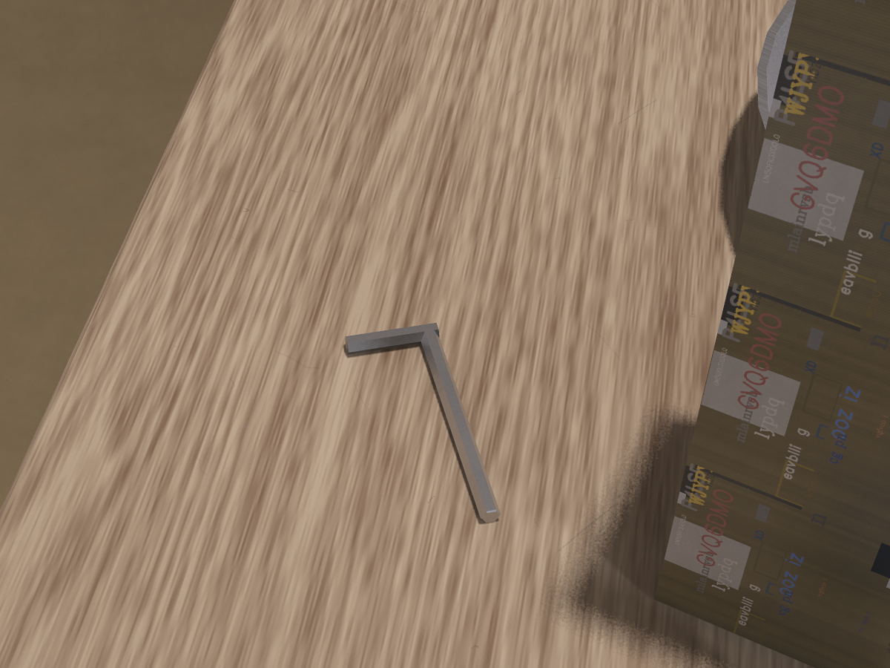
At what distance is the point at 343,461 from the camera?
0.445 m

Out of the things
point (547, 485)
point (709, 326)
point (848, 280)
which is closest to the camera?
point (848, 280)

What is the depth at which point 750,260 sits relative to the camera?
32.6cm

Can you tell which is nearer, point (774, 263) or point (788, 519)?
point (774, 263)

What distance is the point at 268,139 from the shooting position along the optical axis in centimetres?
54.3

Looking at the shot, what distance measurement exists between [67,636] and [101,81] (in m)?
1.350

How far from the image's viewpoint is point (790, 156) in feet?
1.001

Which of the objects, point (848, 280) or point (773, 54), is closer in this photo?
point (848, 280)

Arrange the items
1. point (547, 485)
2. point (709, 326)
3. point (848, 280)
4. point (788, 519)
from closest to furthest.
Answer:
1. point (848, 280)
2. point (788, 519)
3. point (547, 485)
4. point (709, 326)

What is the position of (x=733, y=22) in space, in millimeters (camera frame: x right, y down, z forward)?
(111, -119, 605)

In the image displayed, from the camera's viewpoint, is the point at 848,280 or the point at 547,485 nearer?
the point at 848,280

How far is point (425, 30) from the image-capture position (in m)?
0.592

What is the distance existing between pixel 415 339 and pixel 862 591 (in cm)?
15.8

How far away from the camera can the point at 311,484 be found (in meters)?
0.438

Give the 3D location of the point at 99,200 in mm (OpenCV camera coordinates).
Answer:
(-338, -131, 1545)

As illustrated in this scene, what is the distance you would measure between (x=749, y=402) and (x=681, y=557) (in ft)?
0.204

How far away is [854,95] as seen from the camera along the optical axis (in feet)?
0.951

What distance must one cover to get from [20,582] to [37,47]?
139.6 cm

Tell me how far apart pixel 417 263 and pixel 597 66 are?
127 millimetres

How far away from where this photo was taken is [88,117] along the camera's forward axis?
163.4 cm

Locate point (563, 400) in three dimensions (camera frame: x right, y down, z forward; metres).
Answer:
(0.035, 0.020, 0.464)

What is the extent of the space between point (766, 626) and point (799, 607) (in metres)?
0.014

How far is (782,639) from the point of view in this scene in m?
0.401
